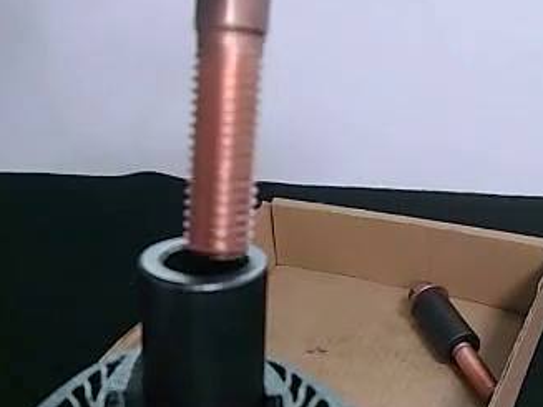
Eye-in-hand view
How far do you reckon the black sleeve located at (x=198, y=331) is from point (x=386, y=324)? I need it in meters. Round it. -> 0.29
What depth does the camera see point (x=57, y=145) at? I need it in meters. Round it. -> 0.57
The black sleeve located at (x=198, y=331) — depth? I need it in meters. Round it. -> 0.11
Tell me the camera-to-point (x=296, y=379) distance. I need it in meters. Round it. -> 0.12
